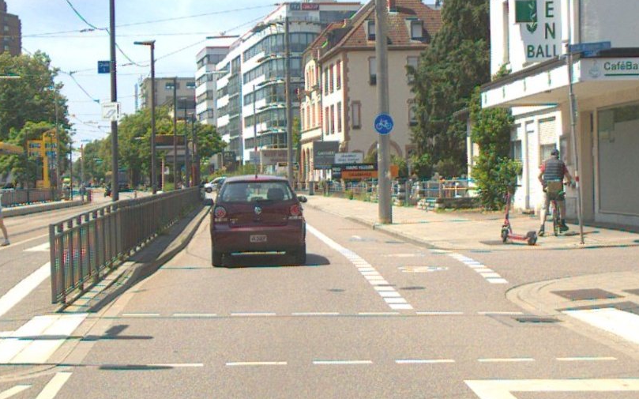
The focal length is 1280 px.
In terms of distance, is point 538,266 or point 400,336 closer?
point 400,336

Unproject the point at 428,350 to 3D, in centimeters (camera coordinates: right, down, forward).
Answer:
(96, 127, 1138)

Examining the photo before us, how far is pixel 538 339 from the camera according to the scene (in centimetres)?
1221

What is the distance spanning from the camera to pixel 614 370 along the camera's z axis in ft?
33.7

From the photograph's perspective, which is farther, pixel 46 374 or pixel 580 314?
pixel 580 314

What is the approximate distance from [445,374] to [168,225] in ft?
83.8

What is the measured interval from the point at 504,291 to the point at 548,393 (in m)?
7.80

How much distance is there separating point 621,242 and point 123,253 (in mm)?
10235

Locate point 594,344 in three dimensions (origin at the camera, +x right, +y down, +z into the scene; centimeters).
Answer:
(253, 127, 1186)

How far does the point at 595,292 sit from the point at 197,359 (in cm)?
697

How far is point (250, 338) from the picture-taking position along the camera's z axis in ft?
40.0

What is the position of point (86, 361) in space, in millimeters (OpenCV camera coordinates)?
(-1979, 1307, 10786)

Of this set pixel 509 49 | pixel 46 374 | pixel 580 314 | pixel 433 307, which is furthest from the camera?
pixel 509 49

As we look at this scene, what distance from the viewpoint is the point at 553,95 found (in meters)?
31.4

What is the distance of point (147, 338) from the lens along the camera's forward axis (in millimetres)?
12206

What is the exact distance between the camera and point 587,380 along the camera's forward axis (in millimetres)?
9773

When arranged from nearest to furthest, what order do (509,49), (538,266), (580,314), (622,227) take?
(580,314) → (538,266) → (622,227) → (509,49)

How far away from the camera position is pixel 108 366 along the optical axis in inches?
412

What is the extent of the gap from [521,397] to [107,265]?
34.4 feet

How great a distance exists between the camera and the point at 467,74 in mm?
63571

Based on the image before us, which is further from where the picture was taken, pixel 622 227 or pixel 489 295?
pixel 622 227

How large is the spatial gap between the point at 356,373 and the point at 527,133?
30.6 m

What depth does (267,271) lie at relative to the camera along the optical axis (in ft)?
67.4
